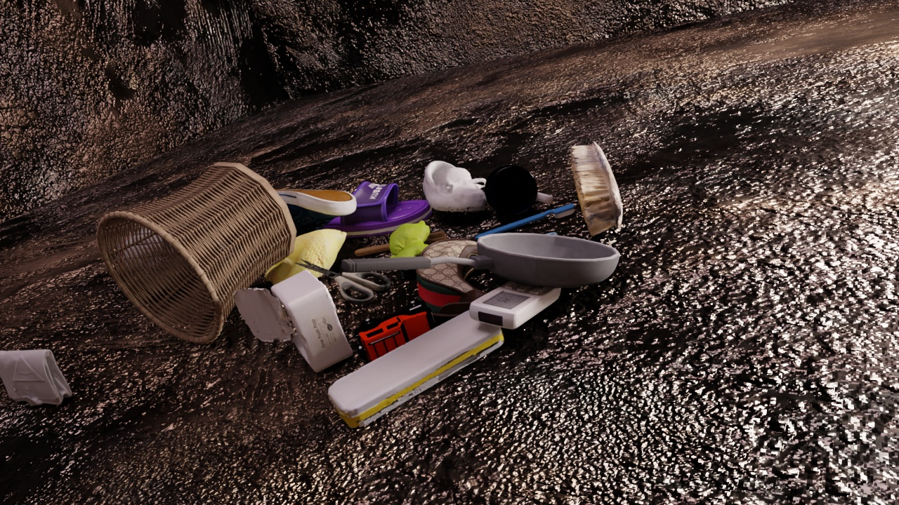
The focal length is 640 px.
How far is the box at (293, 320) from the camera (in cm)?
84.2
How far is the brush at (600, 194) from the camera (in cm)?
101.7
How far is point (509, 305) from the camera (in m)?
0.755
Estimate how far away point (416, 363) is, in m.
0.710
